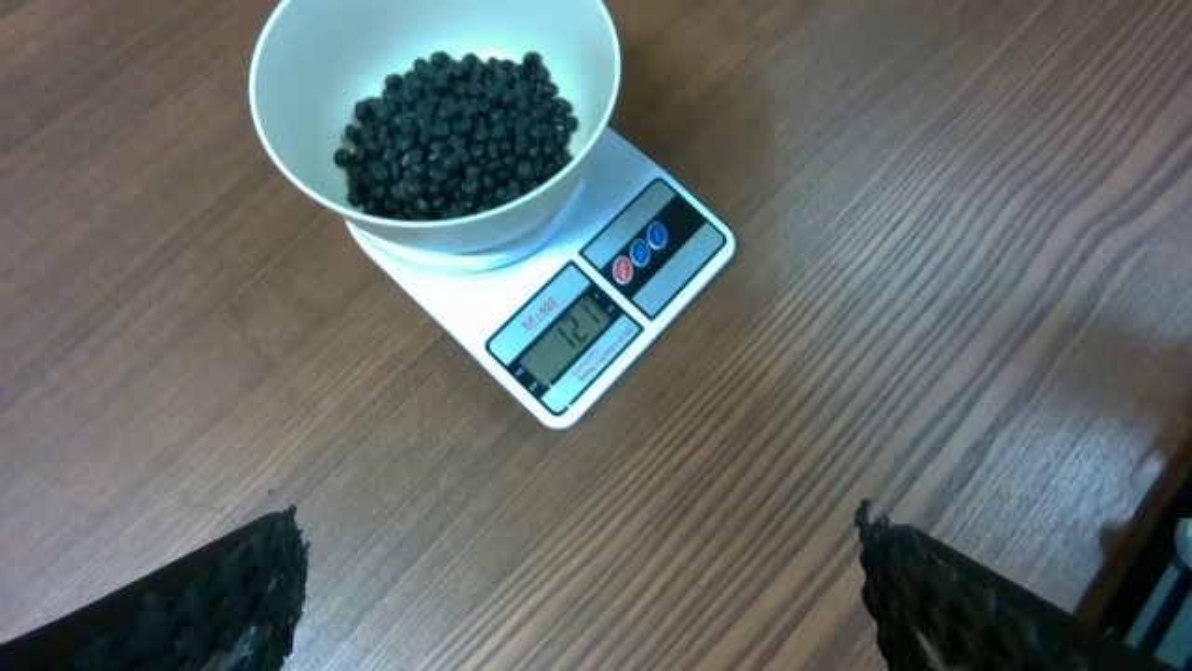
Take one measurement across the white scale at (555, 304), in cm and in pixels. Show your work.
True span ≈ 14.9 cm
Opposite edges: (452, 334), (632, 148)
Apparent span = √((632 − 452)² + (334 − 148)²) = 259 px
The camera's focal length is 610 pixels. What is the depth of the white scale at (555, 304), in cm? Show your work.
Distance = focal length × true span / apparent span = 610 × 14.9 / 259 = 35.1 cm
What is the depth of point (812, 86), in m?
0.398
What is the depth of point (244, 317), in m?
0.344
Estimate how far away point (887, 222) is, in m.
0.369
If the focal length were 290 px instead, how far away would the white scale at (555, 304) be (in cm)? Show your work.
Distance = focal length × true span / apparent span = 290 × 14.9 / 259 = 16.7 cm
